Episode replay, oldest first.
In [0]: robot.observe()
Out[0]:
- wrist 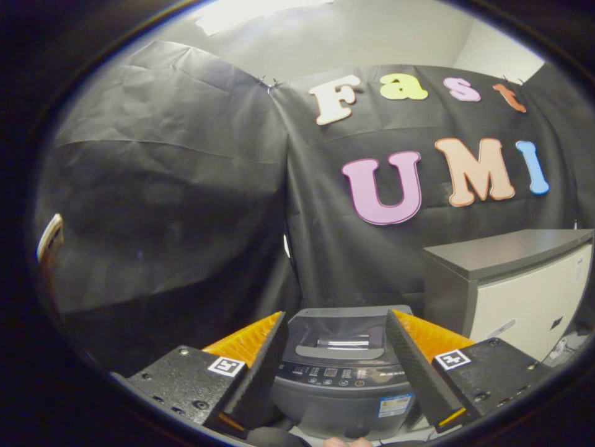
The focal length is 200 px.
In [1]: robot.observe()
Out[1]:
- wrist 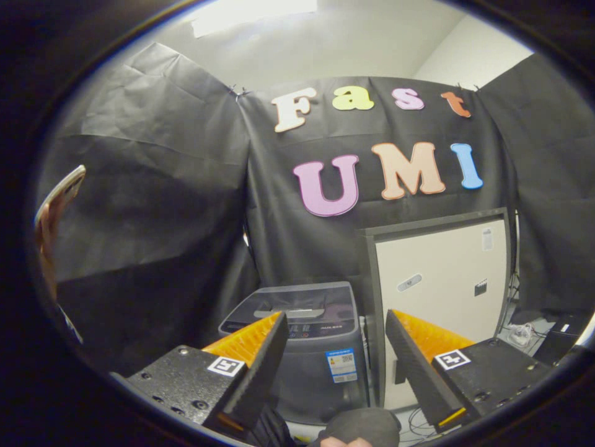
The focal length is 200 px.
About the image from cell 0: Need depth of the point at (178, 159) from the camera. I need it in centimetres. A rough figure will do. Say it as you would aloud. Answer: thirty-nine centimetres
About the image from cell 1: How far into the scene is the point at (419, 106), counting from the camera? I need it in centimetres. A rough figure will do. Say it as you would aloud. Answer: sixty-seven centimetres
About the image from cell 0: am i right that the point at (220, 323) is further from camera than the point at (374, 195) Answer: nope
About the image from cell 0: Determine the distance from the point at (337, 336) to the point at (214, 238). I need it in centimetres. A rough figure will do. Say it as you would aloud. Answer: forty-two centimetres
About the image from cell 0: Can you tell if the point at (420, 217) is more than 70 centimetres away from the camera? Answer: nope
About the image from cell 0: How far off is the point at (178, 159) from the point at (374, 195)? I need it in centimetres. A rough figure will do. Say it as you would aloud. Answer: fifty-four centimetres
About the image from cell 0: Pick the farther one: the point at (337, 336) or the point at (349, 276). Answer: the point at (349, 276)
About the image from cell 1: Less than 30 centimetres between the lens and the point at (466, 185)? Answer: nope
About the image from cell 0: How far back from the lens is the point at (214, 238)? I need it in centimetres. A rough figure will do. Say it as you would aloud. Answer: forty-six centimetres
